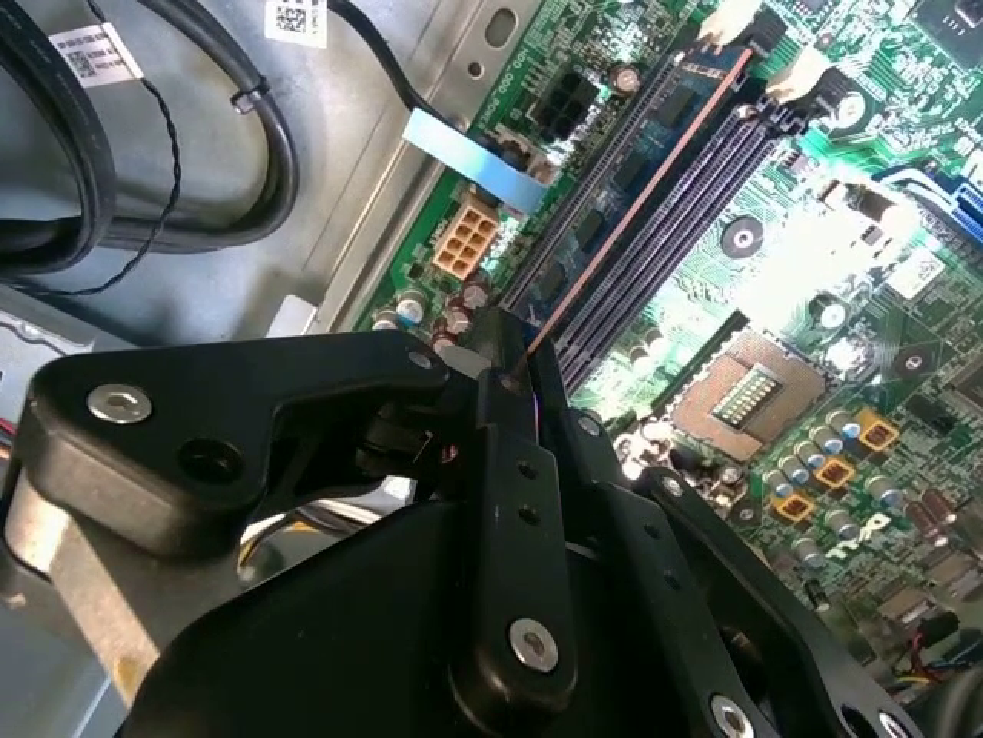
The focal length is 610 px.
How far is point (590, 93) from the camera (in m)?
0.139
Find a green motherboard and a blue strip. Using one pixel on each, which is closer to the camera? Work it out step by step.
Green motherboard: pixel (796, 369), depth ~ 19.0 cm
Blue strip: pixel (427, 134), depth ~ 14.1 cm
Compare the depths: 14.1 < 19.0
Answer: blue strip
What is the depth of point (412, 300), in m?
0.168
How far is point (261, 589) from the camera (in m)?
0.064
